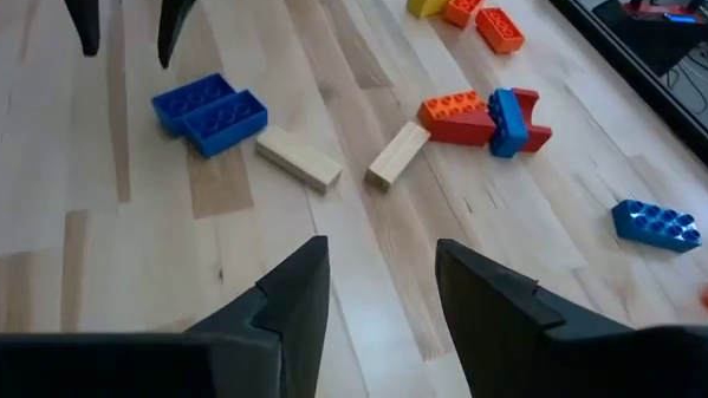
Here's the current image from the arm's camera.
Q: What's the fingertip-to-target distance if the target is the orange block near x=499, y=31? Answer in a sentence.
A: The distance separating the orange block near x=499, y=31 from the fingertips is 44.9 cm.
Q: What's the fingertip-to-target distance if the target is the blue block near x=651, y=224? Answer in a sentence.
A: The distance separating the blue block near x=651, y=224 from the fingertips is 34.7 cm.
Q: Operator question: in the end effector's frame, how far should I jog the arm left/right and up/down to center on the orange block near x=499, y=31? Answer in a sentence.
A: Move the gripper 17.1 cm to the right and 6.8 cm up.
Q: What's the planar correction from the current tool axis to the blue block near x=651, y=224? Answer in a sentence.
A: Move the gripper 25.9 cm to the right and 9.7 cm down.
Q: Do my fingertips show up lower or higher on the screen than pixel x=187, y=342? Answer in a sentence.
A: In the image, the fingertips appear higher than pixel x=187, y=342.
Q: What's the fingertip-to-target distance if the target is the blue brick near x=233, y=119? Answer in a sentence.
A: The distance separating the blue brick near x=233, y=119 from the fingertips is 25.6 cm.
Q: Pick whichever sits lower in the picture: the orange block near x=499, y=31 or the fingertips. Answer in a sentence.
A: In the picture, the fingertips appear lower than the orange block near x=499, y=31.
